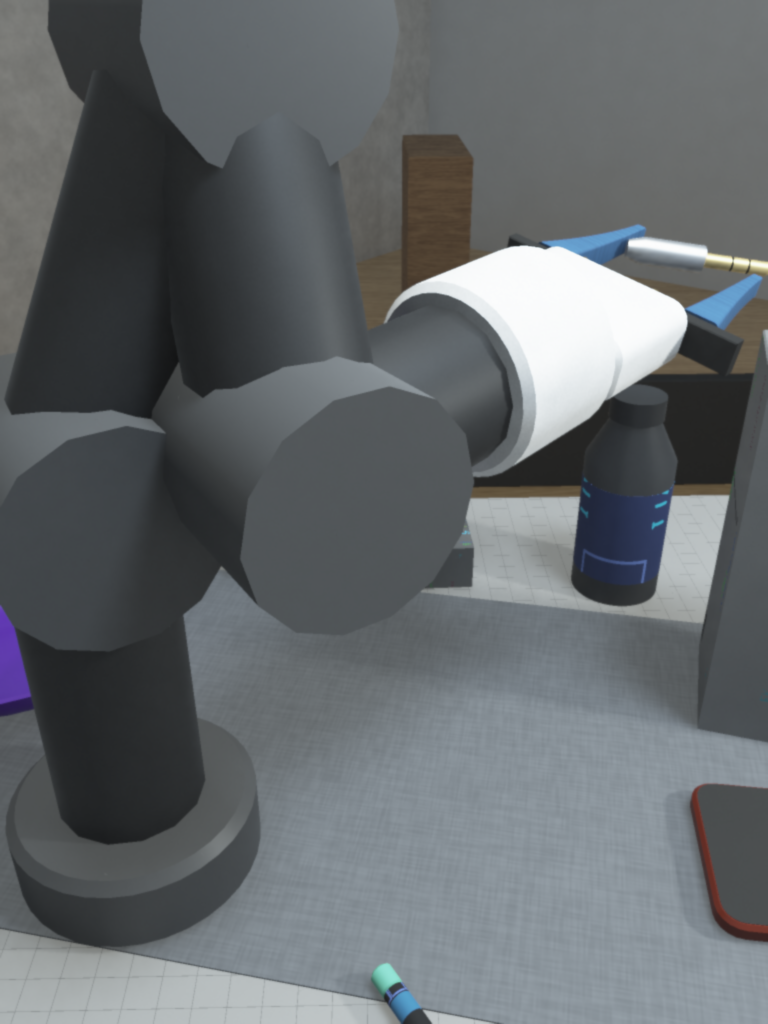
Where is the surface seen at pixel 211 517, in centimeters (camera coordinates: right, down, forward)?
(-4.6, 0.1, 24.7)

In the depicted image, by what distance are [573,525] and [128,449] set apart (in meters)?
0.41

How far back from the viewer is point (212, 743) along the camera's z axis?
0.39m

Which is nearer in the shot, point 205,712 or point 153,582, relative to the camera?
point 153,582

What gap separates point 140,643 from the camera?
0.31 metres

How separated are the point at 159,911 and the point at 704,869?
213mm

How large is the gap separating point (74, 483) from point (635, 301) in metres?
0.22

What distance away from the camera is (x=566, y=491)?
2.13m

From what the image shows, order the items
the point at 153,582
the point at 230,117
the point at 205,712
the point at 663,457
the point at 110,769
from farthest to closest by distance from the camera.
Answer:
the point at 663,457
the point at 205,712
the point at 110,769
the point at 153,582
the point at 230,117

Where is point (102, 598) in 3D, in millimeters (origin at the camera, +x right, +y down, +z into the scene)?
(-85, 26, 280)

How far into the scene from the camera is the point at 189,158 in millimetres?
247

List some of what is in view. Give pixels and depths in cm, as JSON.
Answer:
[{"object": "plug", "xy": [687, 257], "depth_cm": 41.7}]

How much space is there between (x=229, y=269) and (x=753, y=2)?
353.1 centimetres

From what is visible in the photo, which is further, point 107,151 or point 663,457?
point 663,457

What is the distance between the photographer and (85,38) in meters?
0.26

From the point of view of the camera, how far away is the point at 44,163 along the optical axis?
8.844ft

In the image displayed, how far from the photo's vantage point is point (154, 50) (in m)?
0.22

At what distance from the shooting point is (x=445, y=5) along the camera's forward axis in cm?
378.4
